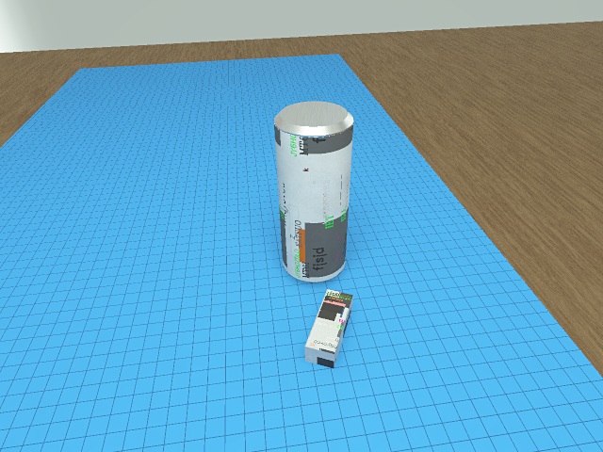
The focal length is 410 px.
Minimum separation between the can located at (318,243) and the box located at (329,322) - 2.0 cm
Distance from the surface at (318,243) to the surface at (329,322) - 5.9 cm
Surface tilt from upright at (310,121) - 90 degrees
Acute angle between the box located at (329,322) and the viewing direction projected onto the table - 19 degrees
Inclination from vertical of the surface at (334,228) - 0 degrees
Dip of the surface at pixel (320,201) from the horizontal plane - 90 degrees
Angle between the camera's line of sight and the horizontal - 37 degrees
